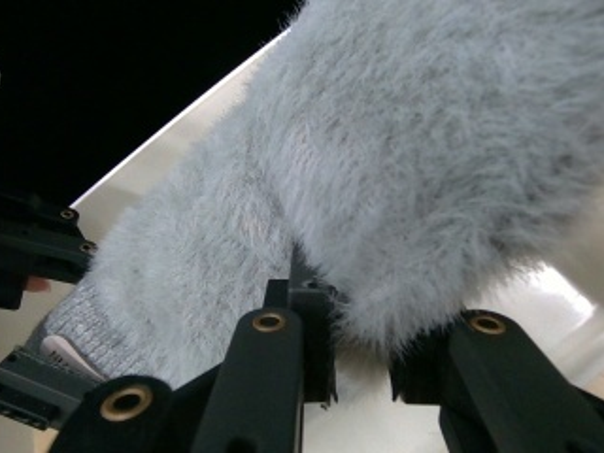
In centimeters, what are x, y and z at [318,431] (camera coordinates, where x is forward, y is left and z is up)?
(21.2, -0.8, -10.6)

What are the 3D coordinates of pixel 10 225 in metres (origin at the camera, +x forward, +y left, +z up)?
(0.176, 0.124, 0.000)

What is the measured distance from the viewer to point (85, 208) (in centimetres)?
23.0

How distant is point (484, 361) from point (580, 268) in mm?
168

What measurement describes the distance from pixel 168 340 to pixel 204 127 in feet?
0.432

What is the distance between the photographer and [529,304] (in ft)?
0.644

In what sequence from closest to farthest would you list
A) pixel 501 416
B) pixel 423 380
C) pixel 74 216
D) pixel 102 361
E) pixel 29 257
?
pixel 501 416
pixel 423 380
pixel 102 361
pixel 29 257
pixel 74 216

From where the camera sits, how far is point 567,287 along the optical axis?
0.630 feet

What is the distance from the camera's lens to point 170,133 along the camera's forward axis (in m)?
0.227

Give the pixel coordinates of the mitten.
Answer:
(442, 140)

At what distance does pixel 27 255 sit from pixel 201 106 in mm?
111

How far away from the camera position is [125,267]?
160 millimetres

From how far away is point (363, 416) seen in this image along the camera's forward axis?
20.7cm

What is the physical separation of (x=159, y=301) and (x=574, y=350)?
17.7cm

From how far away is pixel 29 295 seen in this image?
0.228 meters

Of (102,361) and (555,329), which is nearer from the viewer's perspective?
(102,361)

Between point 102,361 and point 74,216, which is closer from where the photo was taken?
point 102,361

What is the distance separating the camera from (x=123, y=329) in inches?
6.04
